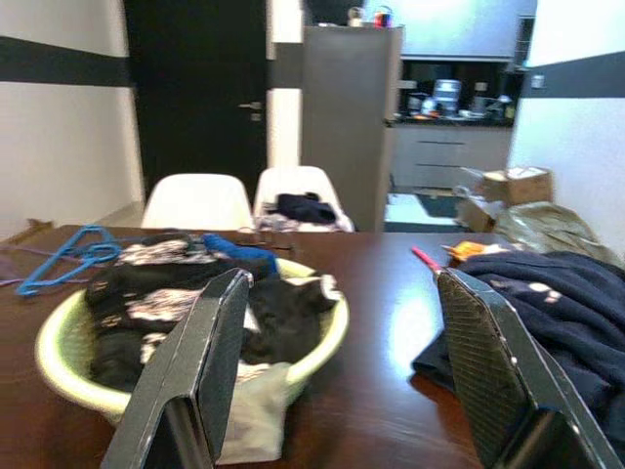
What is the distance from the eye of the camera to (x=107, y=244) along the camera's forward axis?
840 millimetres

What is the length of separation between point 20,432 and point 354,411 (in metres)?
0.319

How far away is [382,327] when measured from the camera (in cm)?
55.7

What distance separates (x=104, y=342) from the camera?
366mm

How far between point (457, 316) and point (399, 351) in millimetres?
433

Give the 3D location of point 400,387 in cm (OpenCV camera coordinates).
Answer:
(9.5, 17.1, 44.3)

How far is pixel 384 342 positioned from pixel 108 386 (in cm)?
32.7

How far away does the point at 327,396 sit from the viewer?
43.2cm

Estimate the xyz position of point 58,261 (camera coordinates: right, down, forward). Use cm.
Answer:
(-49.4, 5.3, 75.7)

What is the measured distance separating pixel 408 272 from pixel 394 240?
0.527ft

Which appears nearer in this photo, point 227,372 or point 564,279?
point 227,372

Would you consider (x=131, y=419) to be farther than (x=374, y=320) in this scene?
No

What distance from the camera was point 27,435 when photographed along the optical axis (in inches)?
14.58

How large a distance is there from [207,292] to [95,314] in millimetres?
363

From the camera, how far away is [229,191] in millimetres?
1166

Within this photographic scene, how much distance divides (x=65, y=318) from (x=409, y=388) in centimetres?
35.9

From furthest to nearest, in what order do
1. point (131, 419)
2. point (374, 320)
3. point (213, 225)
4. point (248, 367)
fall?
1. point (213, 225)
2. point (374, 320)
3. point (248, 367)
4. point (131, 419)

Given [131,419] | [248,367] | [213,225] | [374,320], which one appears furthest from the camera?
[213,225]

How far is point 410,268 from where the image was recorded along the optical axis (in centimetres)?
74.9

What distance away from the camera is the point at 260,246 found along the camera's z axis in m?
0.856

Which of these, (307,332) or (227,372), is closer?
(227,372)

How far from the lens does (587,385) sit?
36.1cm

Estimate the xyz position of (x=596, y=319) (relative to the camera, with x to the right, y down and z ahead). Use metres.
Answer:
(0.285, 0.087, 0.402)
